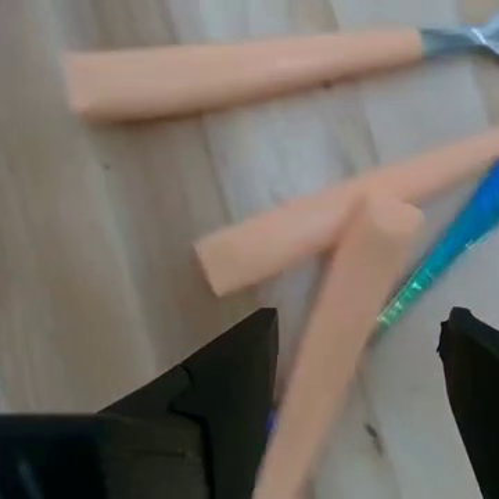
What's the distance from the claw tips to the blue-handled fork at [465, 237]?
65 millimetres
